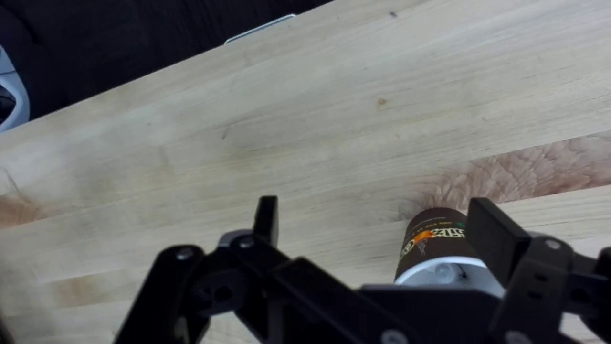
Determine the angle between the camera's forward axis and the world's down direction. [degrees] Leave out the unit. 24
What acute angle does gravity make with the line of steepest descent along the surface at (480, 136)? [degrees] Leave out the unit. 90
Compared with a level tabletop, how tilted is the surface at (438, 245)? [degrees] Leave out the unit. 85
